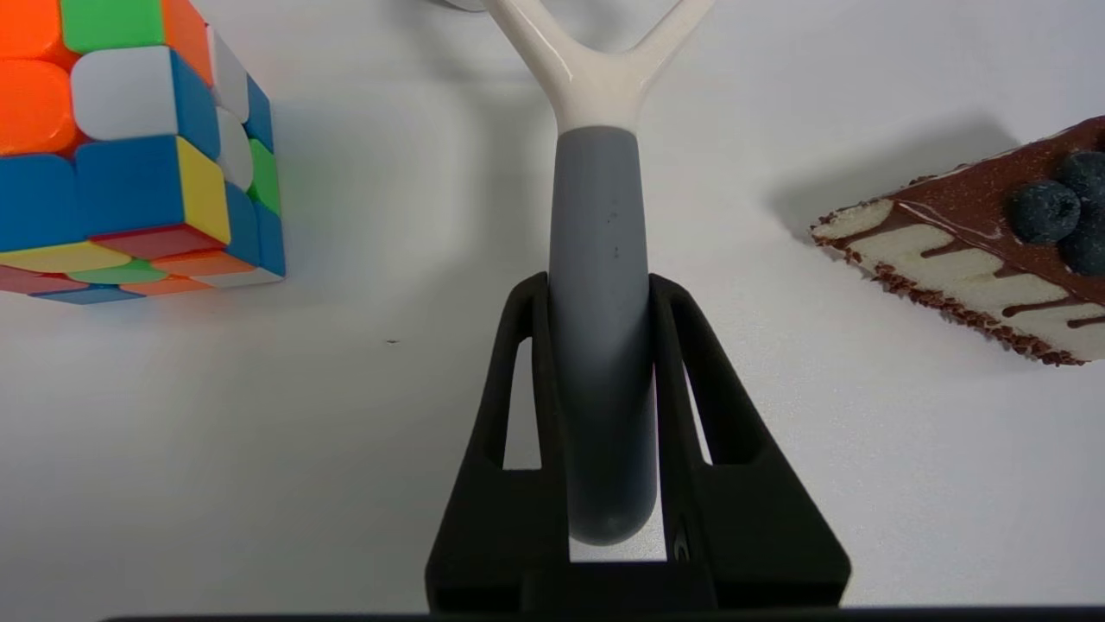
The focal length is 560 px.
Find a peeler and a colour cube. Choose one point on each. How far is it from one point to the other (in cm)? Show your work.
Peeler: at (601, 284), depth ~ 11.5 cm
Colour cube: at (129, 147), depth ~ 10.6 cm
Gap across the image ~ 9.5 cm
Depth gap = 11.5 - 10.6 = 0.9 cm
Straight-line distance = sqrt(gap across the image**2 + depth gap**2) = sqrt(9.5**2 + 0.9**2) = 9.5 cm
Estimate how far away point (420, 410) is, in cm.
16.3
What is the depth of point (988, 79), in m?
0.20
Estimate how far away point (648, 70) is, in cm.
13.2
